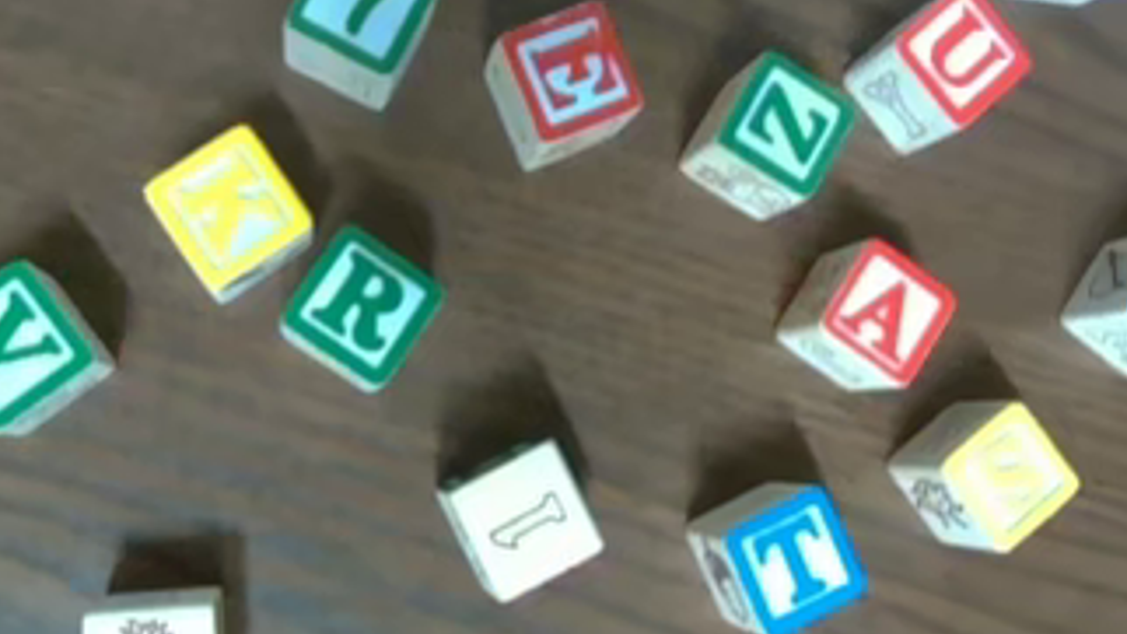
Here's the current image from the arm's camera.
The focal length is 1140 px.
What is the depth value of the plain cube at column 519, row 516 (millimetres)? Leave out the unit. 279
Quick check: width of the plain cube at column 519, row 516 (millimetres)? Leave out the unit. 31
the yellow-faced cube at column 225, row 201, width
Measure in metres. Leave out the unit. 0.03
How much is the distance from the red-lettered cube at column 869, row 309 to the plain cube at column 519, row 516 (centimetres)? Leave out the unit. 11
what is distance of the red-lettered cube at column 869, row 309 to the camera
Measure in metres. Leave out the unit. 0.30
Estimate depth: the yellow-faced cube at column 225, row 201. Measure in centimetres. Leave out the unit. 27
